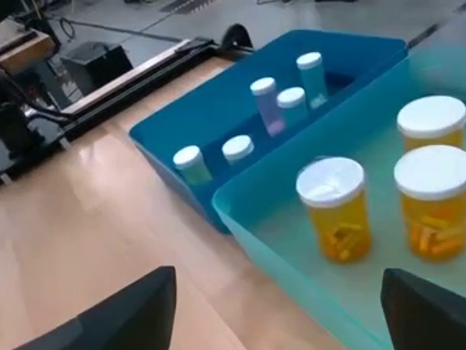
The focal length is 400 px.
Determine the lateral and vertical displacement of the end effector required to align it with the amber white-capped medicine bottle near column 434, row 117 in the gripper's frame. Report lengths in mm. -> right: 124 mm, up: 26 mm
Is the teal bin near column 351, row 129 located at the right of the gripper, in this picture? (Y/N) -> Y
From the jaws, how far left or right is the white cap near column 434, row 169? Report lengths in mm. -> right: 107 mm
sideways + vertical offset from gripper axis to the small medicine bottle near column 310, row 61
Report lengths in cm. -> right: 6 cm, up: 7 cm
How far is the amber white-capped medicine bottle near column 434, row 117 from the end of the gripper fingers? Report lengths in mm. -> 229 mm
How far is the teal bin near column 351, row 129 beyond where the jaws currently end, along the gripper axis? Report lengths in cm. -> 27 cm
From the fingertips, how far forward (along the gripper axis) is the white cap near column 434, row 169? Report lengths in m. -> 0.14 m
